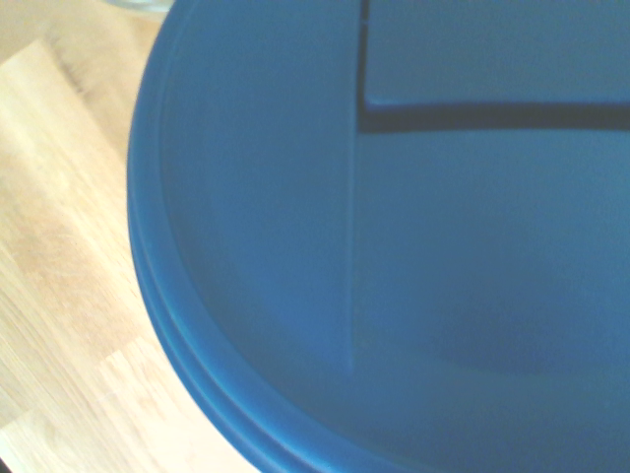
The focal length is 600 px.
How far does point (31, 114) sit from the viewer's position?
394mm

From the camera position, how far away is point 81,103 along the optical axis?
1.292 ft

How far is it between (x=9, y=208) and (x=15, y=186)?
0.01 m

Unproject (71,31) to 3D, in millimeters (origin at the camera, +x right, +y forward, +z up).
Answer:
(-156, 385, 128)

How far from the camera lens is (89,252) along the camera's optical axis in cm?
40.3

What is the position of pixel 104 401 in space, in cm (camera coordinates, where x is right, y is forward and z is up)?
(-14.5, 41.4, -11.7)

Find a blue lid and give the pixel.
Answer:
(395,245)

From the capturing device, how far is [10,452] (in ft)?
1.39

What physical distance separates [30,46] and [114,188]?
0.10 metres

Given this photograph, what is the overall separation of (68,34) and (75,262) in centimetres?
14.8

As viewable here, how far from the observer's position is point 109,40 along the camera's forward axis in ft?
1.26

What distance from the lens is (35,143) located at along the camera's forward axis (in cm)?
39.7

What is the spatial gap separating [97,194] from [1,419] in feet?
0.57

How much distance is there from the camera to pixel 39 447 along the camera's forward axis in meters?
0.42

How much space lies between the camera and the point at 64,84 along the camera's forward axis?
391mm
